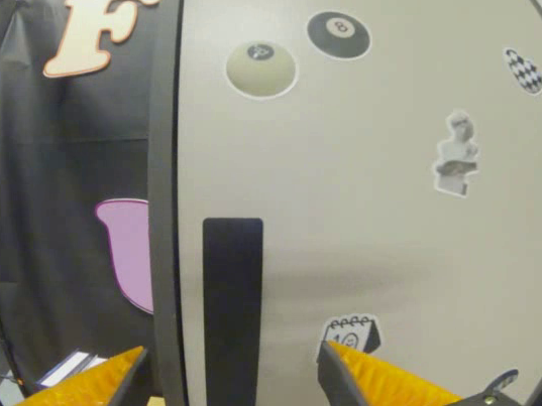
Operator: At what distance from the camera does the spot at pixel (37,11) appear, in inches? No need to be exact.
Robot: It's roughly 22 in from the lens.
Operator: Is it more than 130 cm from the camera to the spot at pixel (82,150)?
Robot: No.
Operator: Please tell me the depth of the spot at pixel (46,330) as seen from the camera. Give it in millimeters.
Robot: I'd estimate 593 mm.
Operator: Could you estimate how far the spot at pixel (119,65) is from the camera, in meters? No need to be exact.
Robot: Roughly 0.58 m from the viewpoint.
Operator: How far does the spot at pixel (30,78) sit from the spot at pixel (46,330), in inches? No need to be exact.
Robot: Somewhere around 28 in.
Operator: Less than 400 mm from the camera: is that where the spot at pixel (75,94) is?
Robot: No.
